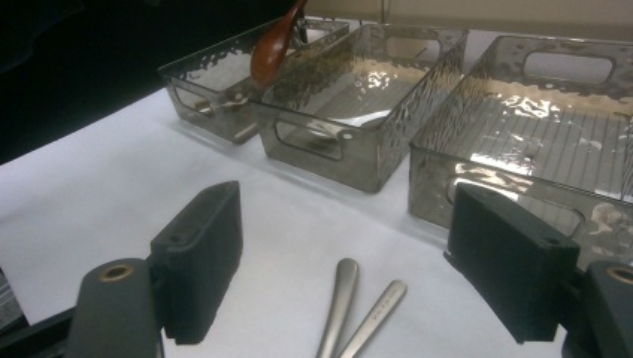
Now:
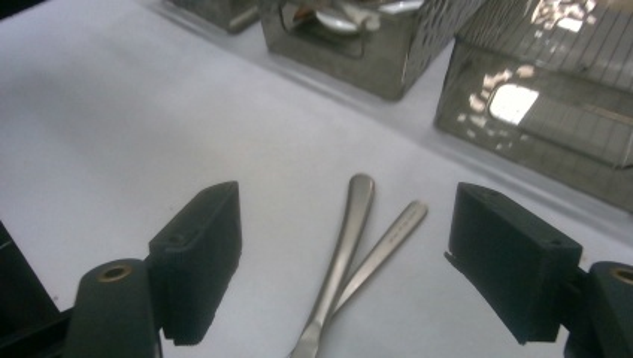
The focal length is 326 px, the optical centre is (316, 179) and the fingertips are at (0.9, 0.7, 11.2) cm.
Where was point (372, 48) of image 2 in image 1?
[349, 152]
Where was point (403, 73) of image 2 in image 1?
[378, 170]
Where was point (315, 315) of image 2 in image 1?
out of view
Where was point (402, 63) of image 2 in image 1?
[376, 162]
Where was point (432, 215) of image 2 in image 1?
[411, 292]
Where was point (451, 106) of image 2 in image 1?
[419, 196]
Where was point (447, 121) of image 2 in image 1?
[418, 208]
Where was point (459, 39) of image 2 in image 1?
[413, 146]
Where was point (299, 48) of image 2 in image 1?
[291, 154]
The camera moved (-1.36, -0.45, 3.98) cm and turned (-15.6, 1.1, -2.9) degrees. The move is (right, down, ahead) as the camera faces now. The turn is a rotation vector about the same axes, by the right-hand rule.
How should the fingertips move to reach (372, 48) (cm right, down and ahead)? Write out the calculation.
Match in image 1: (349, 152)
Lens distortion: small
With the camera's turn undone = (349, 152) rotated by (15.6, -1.1, 2.9) degrees = (348, 60)
Parallax in x = 348 - 372 = -24 px
Pixels from centre = 348 - 316 = 32 px
Depth = (focal length · move right - pixels from centre · move ahead) / parallax = (326 · (-1.36) - 32 · 3.98) / (-24) = (-443.36 - 127.36) / (-24) = -570.72 / (-24) = 23.8 cm
Right of the camera = (x - centre x) · depth / focal length = (372 - 316) · 23.8 / 326 = 4.1 cm
Down from the camera = (y - centre y) · depth / focal length = (48 - 179) · 23.8 / 326 = -9.6 cm
Offset = (right, down, depth) - fingertips = (4.1, -9.6, 23.8) - (0.9, 0.7, 11.2) = (3.2, -10.3, 12.6) cm
Would closing now pinch that exact spot? no
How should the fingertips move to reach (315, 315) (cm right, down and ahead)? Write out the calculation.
Match in image 1: out of view, so can't triangulate
Depth ≈ 18.4 cm
Right of the camera = (x - centre x) · depth / focal length = (315 - 316) · 18.4 / 326 = -0.1 cm
Down from the camera = (y - centre y) · depth / focal length = (315 - 179) · 18.4 / 326 = 7.7 cm
Offset = (right, down, depth) - fingertips = (-0.1, 7.7, 18.4) - (0.9, 0.7, 11.2) = (-1.0, 7.0, 7.2) cm
Would closing now pinch that exact spot? no
